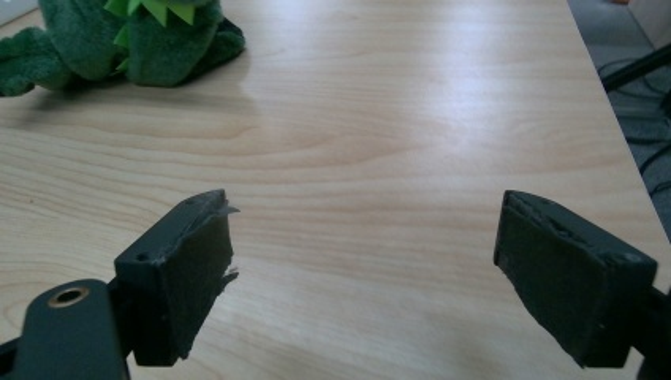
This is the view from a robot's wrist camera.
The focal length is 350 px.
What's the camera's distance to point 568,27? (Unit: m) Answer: Approx. 0.254m
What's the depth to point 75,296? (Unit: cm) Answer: Approx. 6.2cm
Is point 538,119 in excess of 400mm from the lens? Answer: No
